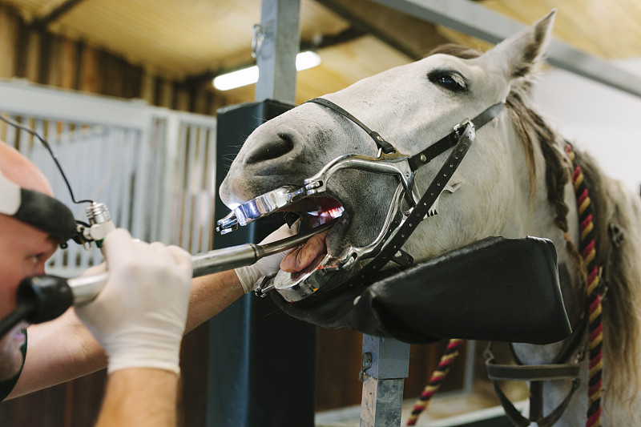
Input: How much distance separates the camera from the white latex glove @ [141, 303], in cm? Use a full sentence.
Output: The camera is separated from the white latex glove @ [141, 303] by 70 centimetres.
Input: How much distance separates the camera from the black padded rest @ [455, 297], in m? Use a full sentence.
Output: The range from the camera to the black padded rest @ [455, 297] is 0.80 metres.
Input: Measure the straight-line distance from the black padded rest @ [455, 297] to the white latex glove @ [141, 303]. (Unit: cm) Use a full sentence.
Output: The direct distance between the black padded rest @ [455, 297] and the white latex glove @ [141, 303] works out to 38 centimetres.
